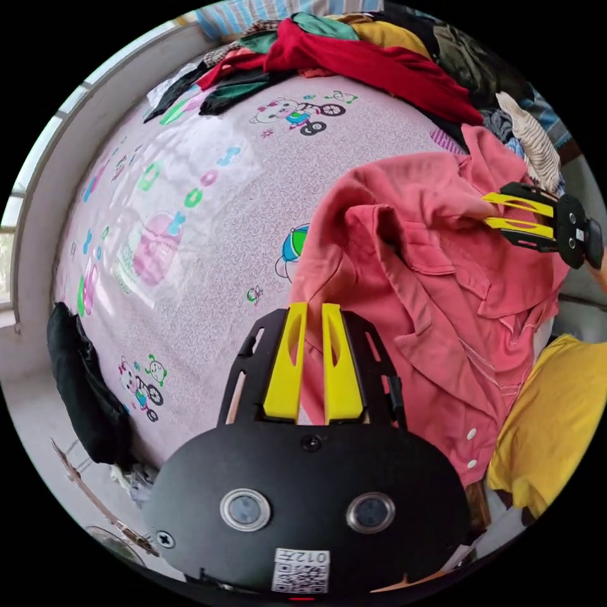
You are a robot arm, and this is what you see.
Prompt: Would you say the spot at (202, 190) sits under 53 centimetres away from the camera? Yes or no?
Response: yes

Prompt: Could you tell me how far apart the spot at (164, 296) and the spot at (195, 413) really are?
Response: 19.8 centimetres

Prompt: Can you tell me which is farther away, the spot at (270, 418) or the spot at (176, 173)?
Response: the spot at (176, 173)

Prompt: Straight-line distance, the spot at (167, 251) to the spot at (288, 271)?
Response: 20.7 centimetres

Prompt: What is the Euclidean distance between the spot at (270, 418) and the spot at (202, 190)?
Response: 31.2 centimetres

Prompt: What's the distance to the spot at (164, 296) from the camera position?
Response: 22.7 centimetres

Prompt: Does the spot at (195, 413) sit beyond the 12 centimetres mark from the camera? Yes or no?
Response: yes

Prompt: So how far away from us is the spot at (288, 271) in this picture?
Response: 20.6 centimetres

